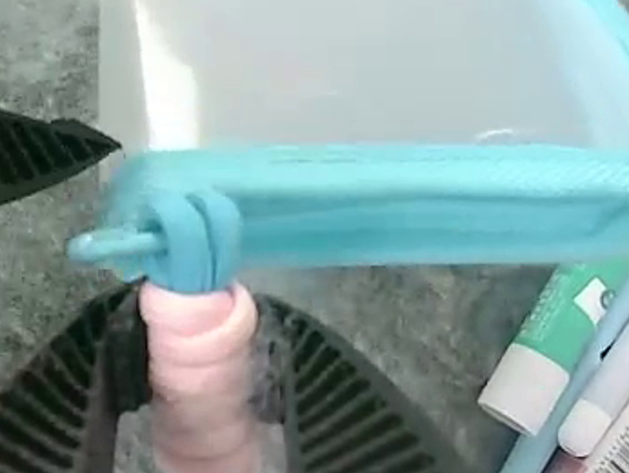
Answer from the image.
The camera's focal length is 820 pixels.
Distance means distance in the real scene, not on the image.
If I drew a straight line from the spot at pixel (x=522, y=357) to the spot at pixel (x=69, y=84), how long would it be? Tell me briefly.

16.5 centimeters

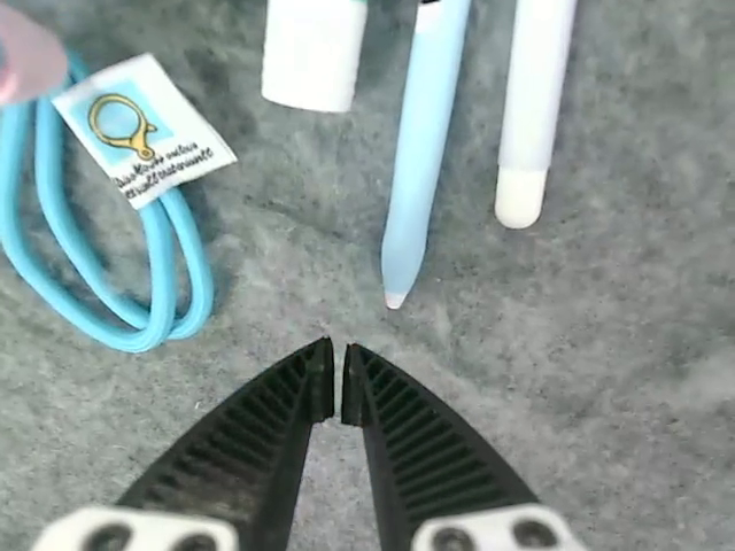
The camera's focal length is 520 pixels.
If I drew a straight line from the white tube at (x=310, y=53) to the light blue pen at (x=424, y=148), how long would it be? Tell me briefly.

3.3 centimeters

